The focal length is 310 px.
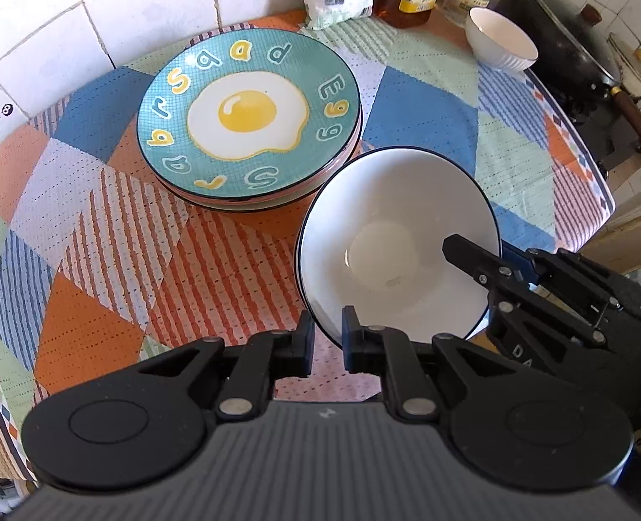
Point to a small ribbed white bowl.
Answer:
(500,41)

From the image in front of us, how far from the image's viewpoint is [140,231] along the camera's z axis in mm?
246

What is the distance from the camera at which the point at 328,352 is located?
0.24 metres

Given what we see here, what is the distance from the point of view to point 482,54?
31.4 centimetres

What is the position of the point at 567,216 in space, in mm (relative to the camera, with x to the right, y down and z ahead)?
(307, -51, 299)

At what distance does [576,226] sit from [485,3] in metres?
0.36

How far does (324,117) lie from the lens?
25.7 centimetres

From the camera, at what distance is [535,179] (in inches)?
11.93

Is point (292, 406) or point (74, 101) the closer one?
point (292, 406)

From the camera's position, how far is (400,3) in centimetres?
29.6

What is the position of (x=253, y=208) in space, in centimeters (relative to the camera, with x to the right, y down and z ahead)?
(-5.0, -3.8, 22.8)

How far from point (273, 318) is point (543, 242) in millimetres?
295

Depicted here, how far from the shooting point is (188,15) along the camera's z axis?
26.7 cm

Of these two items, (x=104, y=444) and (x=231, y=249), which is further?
(x=231, y=249)

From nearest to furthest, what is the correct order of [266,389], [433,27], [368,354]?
1. [266,389]
2. [368,354]
3. [433,27]

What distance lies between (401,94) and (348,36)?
113mm

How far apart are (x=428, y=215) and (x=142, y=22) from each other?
0.38 m

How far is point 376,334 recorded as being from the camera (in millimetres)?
103
